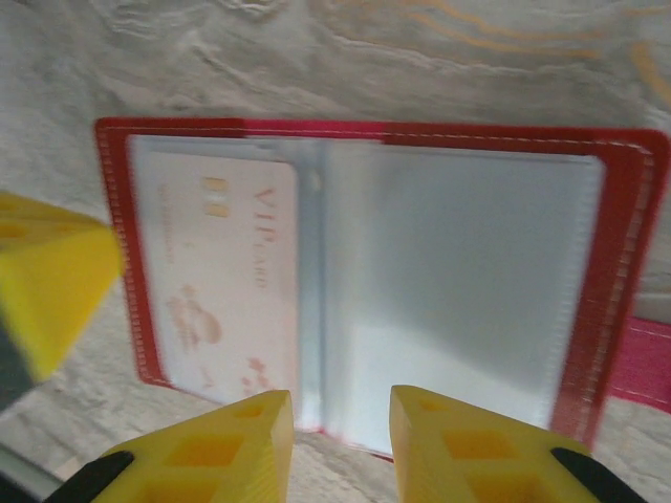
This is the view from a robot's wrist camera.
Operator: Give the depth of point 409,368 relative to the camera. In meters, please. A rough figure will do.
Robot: 0.12 m
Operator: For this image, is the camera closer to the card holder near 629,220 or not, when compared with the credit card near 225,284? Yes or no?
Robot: yes
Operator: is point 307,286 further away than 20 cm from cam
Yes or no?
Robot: no
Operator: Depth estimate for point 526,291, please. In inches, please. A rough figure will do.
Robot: 4 in
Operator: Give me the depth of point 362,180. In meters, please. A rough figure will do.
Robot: 0.11 m
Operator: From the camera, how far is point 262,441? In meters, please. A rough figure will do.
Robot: 0.07 m
